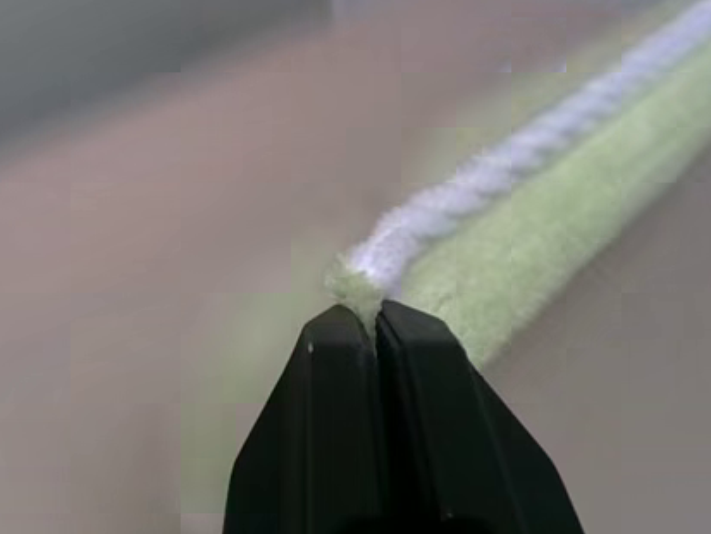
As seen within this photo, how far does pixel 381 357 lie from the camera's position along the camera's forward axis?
0.083m

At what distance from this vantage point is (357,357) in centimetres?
7.5

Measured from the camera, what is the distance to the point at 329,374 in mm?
73

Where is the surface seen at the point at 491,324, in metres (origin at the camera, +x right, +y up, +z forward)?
(0.024, -0.010, 0.124)

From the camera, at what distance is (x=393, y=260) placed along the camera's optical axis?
0.333ft

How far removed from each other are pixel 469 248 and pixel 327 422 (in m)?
0.060

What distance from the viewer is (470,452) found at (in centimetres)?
6.6

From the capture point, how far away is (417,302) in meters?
0.109

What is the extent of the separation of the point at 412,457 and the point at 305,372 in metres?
0.014

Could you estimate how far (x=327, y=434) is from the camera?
66mm

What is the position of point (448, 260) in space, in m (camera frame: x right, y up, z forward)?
(0.015, 0.001, 0.115)

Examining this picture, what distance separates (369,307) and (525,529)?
0.129ft

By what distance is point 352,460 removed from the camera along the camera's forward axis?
6.4 cm

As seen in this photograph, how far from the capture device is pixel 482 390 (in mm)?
74

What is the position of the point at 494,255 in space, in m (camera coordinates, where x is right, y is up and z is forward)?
(0.024, 0.002, 0.123)
